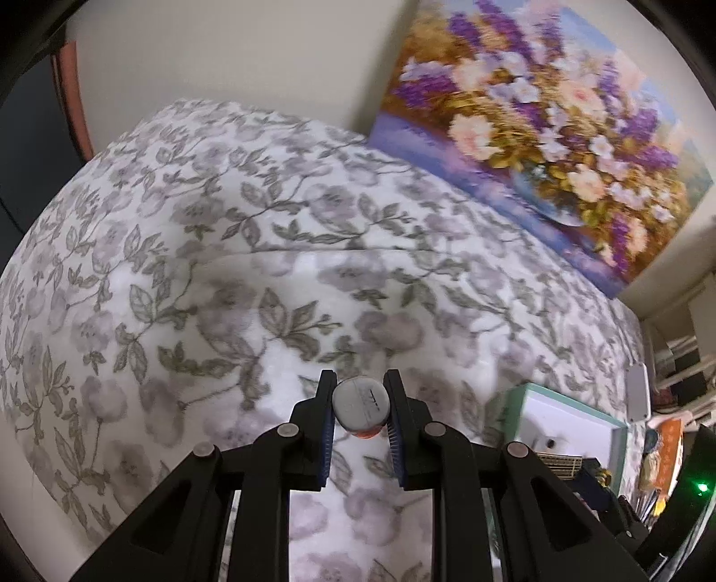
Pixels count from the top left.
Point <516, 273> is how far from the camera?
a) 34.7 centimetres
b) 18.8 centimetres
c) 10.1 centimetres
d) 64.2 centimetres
a
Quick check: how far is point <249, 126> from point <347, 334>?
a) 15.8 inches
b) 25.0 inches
a
